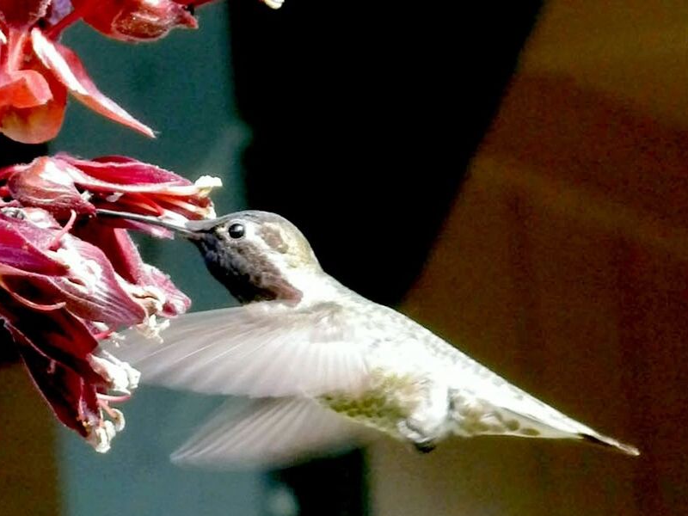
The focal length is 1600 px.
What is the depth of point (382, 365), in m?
0.314
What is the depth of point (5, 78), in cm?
21.1
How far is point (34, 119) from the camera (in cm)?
22.2
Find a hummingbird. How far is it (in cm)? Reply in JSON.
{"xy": [317, 359], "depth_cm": 29.9}
